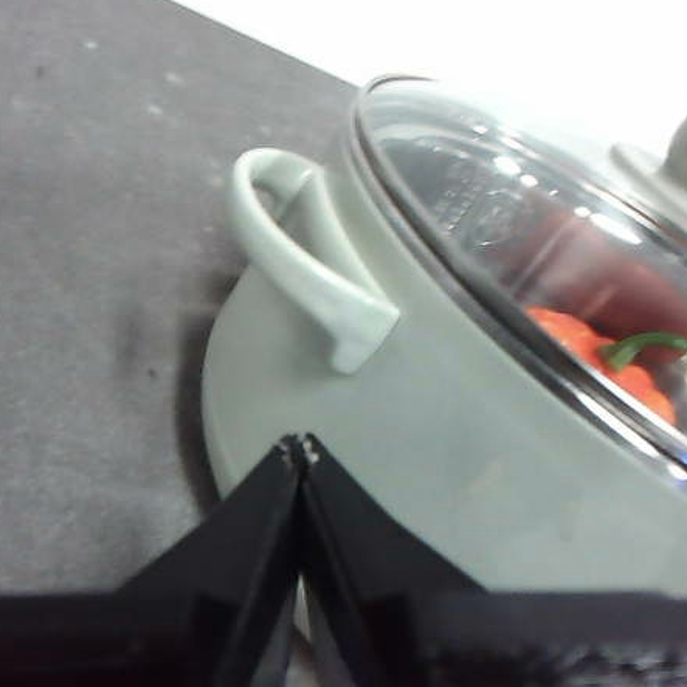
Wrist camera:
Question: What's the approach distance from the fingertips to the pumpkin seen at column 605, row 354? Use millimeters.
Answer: 156 millimeters forward.

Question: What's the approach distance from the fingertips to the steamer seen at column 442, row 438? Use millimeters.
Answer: 49 millimeters forward.

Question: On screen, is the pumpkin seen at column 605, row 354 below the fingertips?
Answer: No.

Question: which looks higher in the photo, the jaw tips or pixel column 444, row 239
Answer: In the photo, pixel column 444, row 239 appears higher than the jaw tips.

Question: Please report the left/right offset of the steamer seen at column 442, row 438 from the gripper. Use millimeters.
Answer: Roughly 35 millimeters to the right.

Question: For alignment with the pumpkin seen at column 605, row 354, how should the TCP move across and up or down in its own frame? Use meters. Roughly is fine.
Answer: It's 0.12 meters to the right and 0.04 meters down in the gripper's frame.

